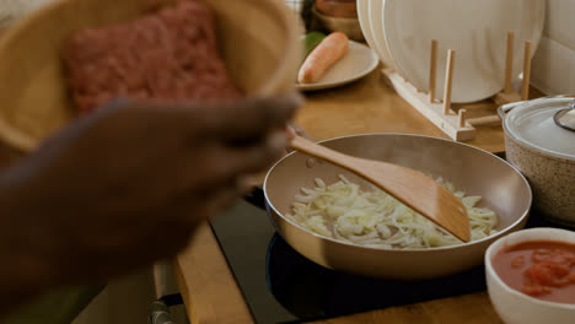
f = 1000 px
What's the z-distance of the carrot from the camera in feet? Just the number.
5.0
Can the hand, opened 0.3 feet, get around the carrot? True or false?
True.
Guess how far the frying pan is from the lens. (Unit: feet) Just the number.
4.0
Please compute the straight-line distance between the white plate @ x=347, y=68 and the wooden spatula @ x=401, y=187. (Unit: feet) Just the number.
1.7
